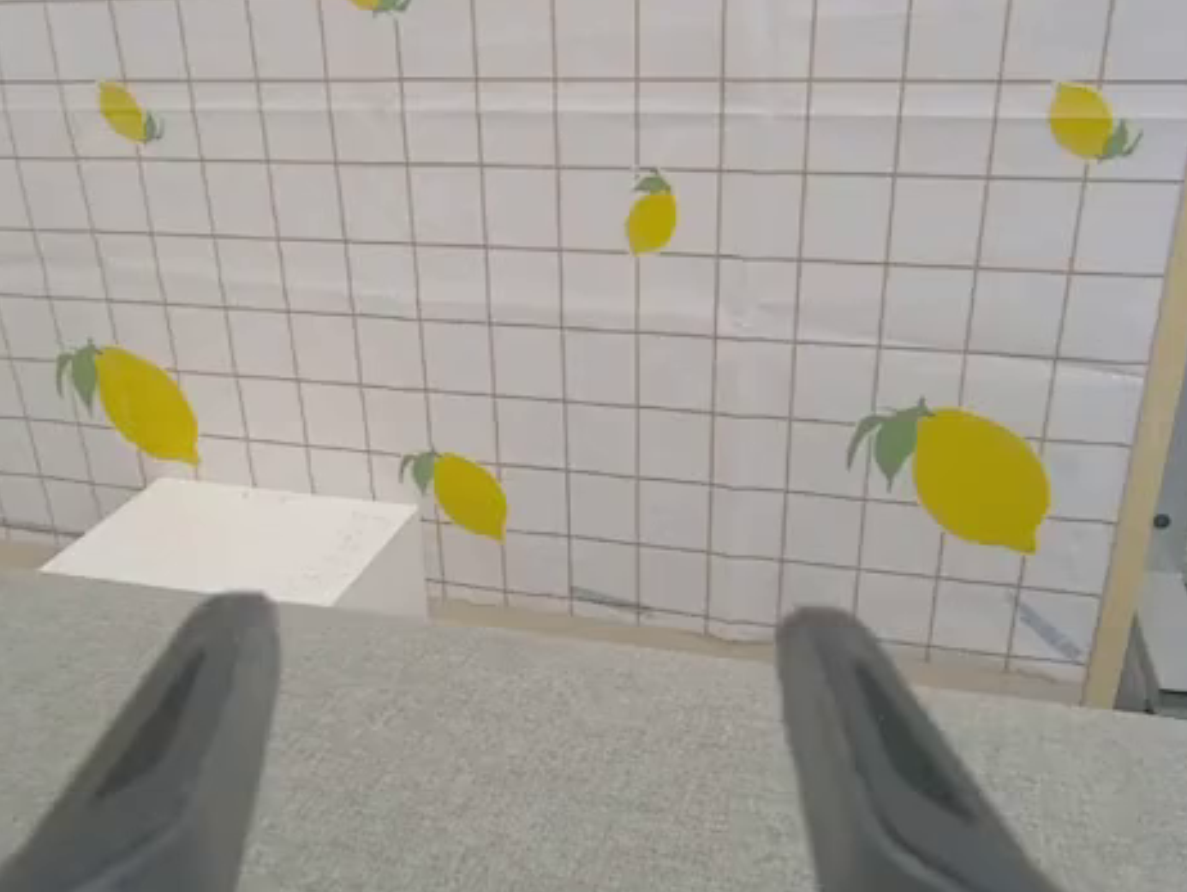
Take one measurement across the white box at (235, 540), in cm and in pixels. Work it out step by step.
True size ~ 23.8 cm
Edge pixels: (99, 525), (423, 563)
Apparent size = sqrt((423 - 99)**2 + (563 - 525)**2) = 326 px
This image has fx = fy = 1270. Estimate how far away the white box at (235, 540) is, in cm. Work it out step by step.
Distance from the camera = focal length * true size / apparent size = 1270 * 23.8 / 326 = 92.7 cm
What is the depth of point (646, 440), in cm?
83.0
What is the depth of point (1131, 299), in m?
0.692
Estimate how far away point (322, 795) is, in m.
0.280
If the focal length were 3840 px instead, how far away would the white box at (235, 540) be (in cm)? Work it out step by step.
Distance from the camera = focal length * true size / apparent size = 3840 * 23.8 / 326 = 280.3 cm
